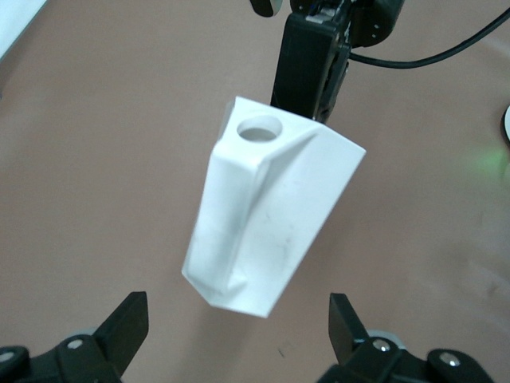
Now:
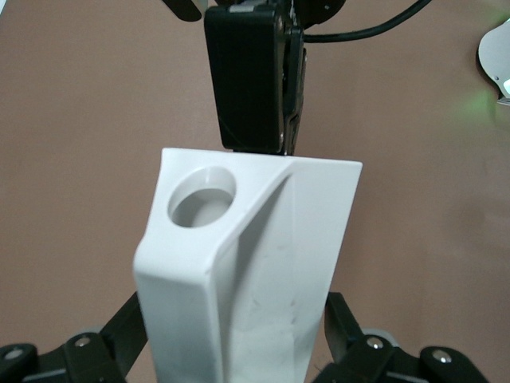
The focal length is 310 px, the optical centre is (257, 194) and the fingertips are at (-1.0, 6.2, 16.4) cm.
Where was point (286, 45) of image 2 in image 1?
[336, 55]
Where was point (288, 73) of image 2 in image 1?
[331, 76]
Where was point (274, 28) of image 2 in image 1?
[332, 39]
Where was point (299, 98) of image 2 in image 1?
[333, 97]
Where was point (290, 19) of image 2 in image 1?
[344, 37]
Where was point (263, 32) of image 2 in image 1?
[324, 40]
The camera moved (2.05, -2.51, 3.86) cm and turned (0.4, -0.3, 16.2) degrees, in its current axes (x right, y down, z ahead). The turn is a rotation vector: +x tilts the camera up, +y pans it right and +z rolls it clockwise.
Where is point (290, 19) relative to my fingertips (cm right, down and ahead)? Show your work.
Same point in image 1: (344, 37)
Lens distortion: small
With the camera's turn undone = (344, 37) rotated by (-0.4, 0.3, -16.2) degrees = (299, 21)
Shift in x = 299 − 290 = 9 px, too small to triangulate
Depth ≈ 19.6 cm
Right of the camera = (x − centre x) × depth / focal length = (290 − 257) × 19.6 / 310 = 2.1 cm
Down from the camera = (y − centre y) × depth / focal length = (19 − 194) × 19.6 / 310 = -11.1 cm
From the fingertips = (right, down, depth) − fingertips = (2.1, -11.1, 19.6) − (-1.0, 6.2, 16.4) = (3.1, -17.3, 3.2) cm
Would the fingertips close on that exact spot? no
